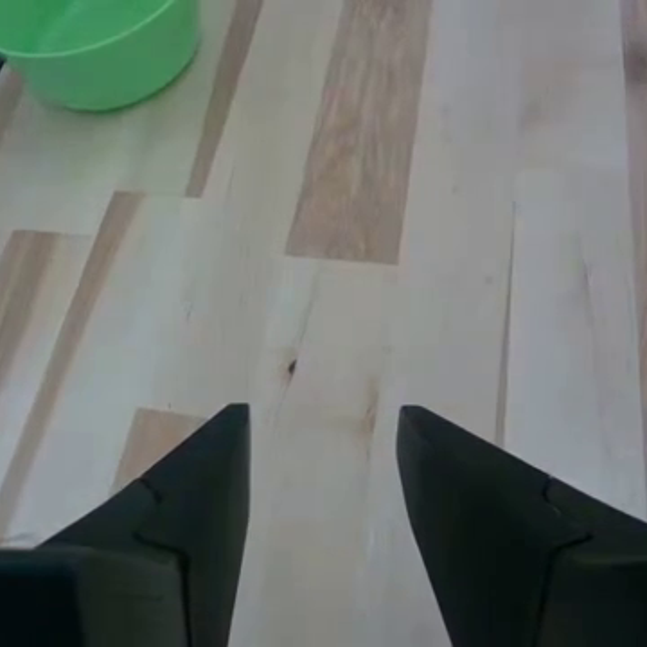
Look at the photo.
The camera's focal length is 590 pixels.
To face the plain green mini bowl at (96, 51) head-on, the arm should shift in its camera frame up.
Ignoring sideways offset, the plain green mini bowl is ahead of the fingertips along the tool axis by 18.7 cm.
Aligning the TCP with the plain green mini bowl requires a shift to the left.
